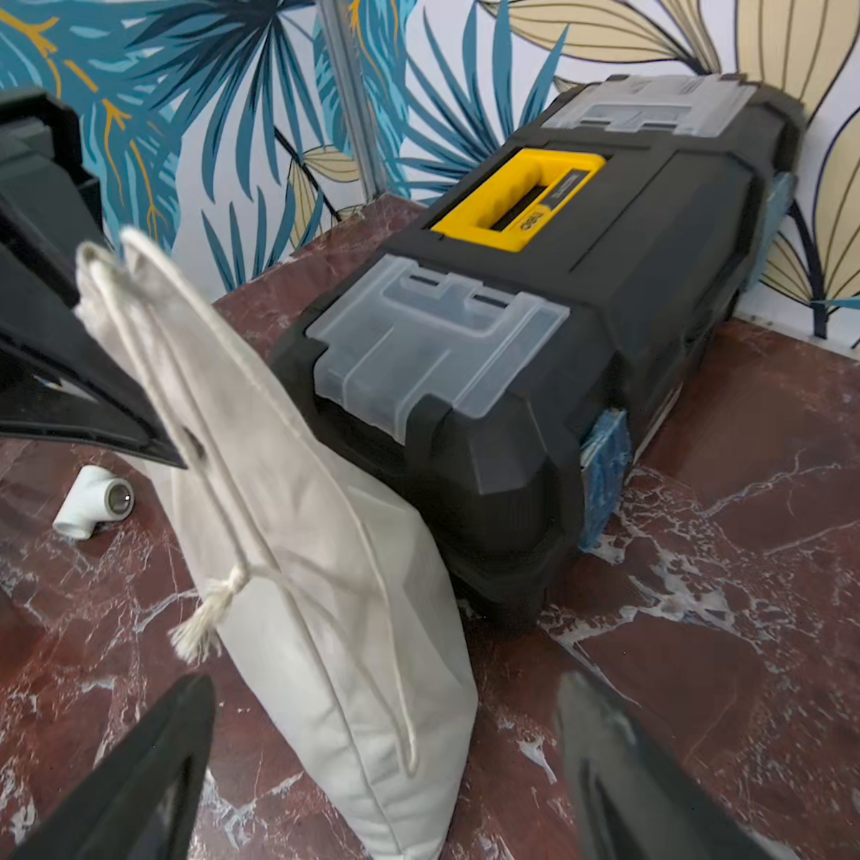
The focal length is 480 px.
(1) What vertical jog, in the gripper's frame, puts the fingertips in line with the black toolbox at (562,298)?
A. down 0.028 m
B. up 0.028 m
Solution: B. up 0.028 m
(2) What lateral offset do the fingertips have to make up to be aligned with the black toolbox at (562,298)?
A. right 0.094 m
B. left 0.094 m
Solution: A. right 0.094 m
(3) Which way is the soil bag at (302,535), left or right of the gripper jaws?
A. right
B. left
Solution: B. left
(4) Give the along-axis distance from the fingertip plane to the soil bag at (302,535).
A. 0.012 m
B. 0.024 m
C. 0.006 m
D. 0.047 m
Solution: D. 0.047 m
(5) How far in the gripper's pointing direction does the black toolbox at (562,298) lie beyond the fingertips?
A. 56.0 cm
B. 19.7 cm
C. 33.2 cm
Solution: B. 19.7 cm
